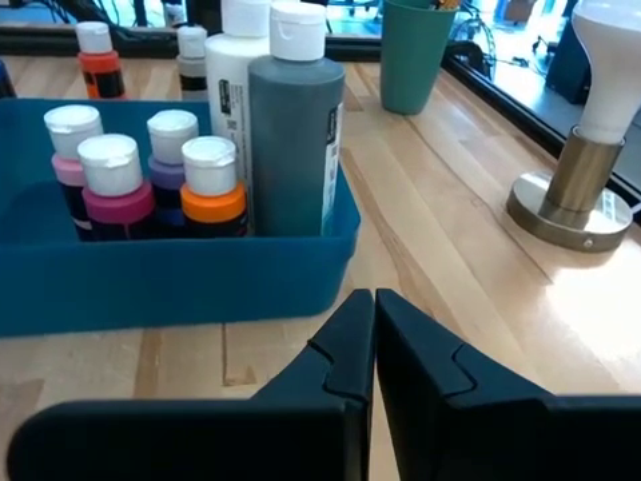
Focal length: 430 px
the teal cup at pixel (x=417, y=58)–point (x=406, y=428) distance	49.1 cm.
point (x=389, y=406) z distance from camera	9.0 cm.
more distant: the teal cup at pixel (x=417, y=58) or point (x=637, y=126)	Point (x=637, y=126).
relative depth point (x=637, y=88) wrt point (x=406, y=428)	20.4 cm.
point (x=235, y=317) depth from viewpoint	25.9 cm.
